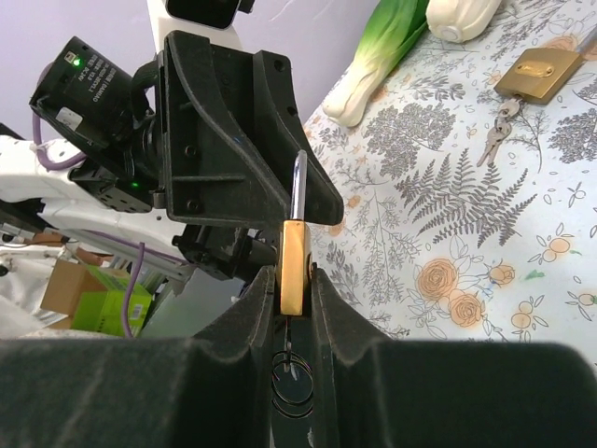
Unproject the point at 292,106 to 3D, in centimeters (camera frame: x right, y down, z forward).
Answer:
(-0.4, -7.2, 21.8)

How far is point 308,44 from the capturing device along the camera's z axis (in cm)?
67.8

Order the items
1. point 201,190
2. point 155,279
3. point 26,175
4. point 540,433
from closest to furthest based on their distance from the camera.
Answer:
point 540,433
point 201,190
point 26,175
point 155,279

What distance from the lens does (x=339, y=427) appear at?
0.203 ft

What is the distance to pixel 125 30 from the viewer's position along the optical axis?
0.585 m

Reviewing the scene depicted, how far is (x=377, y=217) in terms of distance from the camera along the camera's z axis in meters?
0.426

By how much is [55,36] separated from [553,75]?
26.13 inches

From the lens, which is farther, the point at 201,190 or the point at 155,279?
the point at 155,279

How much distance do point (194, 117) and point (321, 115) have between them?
502 millimetres

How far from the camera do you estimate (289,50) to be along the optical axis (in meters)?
0.676

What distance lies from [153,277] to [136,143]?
0.776 meters

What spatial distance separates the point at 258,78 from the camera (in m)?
0.215

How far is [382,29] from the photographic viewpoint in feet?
1.650

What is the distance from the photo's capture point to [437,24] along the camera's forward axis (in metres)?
0.424

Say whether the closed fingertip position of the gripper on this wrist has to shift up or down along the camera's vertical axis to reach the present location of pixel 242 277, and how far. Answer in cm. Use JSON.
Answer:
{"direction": "down", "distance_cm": 5.0}

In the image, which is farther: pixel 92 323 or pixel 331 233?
pixel 92 323

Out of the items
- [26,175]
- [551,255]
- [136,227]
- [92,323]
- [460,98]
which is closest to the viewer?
[551,255]

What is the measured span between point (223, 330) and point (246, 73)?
175 millimetres

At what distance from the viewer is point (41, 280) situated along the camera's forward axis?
1056 mm

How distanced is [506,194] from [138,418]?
1.126 ft

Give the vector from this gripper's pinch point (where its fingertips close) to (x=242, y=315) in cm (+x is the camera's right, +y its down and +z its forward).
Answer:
(-1.3, 0.3, -5.5)

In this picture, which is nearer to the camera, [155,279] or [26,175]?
[26,175]

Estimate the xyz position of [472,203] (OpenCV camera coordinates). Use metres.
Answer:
(0.159, -0.022, 0.334)

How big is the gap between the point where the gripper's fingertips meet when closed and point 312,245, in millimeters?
353

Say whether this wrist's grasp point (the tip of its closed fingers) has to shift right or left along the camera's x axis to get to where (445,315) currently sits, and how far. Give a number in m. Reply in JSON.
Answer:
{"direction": "right", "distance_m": 0.124}

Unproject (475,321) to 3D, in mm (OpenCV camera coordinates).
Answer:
(138, 73, 284)
